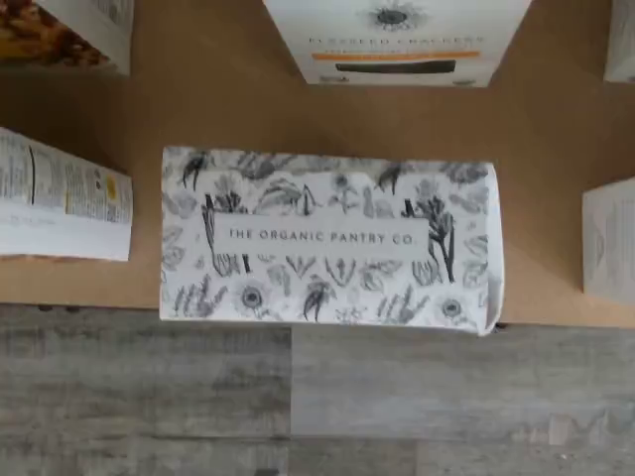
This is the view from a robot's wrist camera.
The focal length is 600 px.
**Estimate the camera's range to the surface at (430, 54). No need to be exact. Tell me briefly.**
The z-distance from the camera to the surface at (430, 54) is 33cm.

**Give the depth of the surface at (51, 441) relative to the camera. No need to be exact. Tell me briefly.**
The z-distance from the camera to the surface at (51, 441) is 49cm.

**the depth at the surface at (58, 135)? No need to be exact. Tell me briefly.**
Measured from the camera, the surface at (58, 135) is 42cm away.

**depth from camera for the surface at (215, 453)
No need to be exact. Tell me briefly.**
Measured from the camera, the surface at (215, 453) is 47cm away.

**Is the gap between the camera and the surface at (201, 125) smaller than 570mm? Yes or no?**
yes

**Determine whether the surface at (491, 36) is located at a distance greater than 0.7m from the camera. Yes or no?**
no

